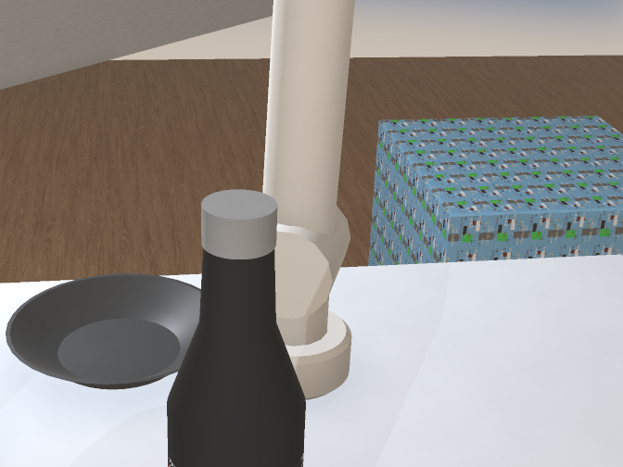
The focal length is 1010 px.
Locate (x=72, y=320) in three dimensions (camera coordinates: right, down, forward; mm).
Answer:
(-177, 64, 748)

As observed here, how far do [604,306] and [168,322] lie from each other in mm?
351

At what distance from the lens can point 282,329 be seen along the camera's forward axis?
67.3 centimetres

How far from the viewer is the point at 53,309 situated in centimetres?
74.5

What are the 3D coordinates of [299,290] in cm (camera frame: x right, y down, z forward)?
(-0.7, 3.6, 64.7)

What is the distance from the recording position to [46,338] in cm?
72.1

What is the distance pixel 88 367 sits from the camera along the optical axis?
69.9 cm

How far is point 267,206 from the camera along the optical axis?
39.7cm

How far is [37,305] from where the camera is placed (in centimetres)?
73.9

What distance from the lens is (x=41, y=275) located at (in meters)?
2.821

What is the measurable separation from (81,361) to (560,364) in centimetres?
34.3

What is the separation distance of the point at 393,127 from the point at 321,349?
5.352 ft

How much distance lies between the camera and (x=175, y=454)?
1.404 feet

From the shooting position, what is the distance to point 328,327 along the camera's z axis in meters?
0.701

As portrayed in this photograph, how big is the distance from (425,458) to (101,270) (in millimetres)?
2334

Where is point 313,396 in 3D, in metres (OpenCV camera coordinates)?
(0.002, 0.109, 0.678)

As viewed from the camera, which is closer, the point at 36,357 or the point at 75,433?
the point at 75,433

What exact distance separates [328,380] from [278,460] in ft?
0.847

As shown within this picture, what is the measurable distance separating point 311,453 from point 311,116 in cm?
20.8
